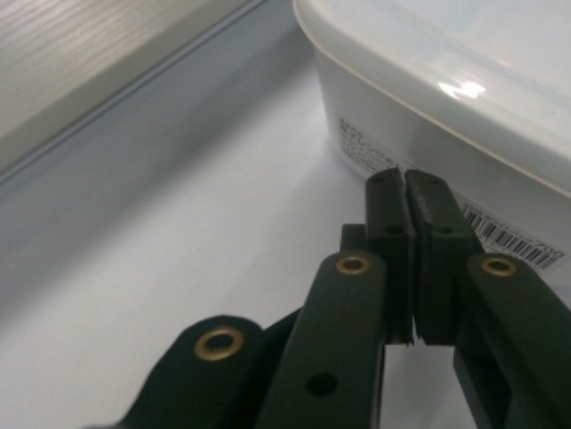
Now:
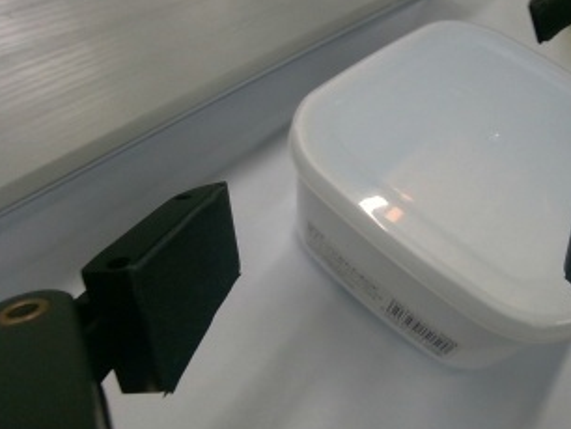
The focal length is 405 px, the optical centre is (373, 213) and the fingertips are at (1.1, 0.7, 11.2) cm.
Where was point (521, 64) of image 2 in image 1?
out of view
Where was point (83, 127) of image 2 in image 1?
[87, 58]
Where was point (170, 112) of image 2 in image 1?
[184, 32]
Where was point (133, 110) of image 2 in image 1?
[141, 33]
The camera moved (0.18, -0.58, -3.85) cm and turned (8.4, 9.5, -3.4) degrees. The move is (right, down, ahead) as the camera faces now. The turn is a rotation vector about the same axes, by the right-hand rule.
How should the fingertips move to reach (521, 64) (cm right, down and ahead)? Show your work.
Match in image 1: out of view, so can't triangulate
Depth ≈ 17.4 cm
Right of the camera = (x - centre x) * depth / focal length = (521 - 373) * 17.4 / 405 = 6.4 cm
Down from the camera = (y - centre y) * depth / focal length = (64 - 213) * 17.4 / 405 = -6.4 cm
From the fingertips = (right, down, depth) - fingertips = (6.4, -6.4, 17.4) - (1.1, 0.7, 11.2) = (5.3, -7.1, 6.2) cm
Between the fingers? no
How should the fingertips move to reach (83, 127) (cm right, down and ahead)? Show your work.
Match in image 1: (87, 58)
Lens distortion: small
Without the rotation = (87, 58) rotated by (-8.4, -9.5, 3.4) degrees = (1, 86)
Disparity in x = 1 - 83 = -82 px
Pixels from centre = 1 - 373 = -372 px
Depth = (focal length * move right - pixels from centre * move ahead) / disparity = (405 * 0.18 - (-372) * (-3.85)) / (-82) = (72.9 - 1432.2) / (-82) = -1359.3 / (-82) = 16.6 cm
Right of the camera = (x - centre x) * depth / focal length = (83 - 373) * 16.6 / 405 = -11.9 cm
Down from the camera = (y - centre y) * depth / focal length = (127 - 213) * 16.6 / 405 = -3.5 cm
From the fingertips = (right, down, depth) - fingertips = (-11.9, -3.5, 16.6) - (1.1, 0.7, 11.2) = (-13.0, -4.2, 5.4) cm
Between the fingers? no
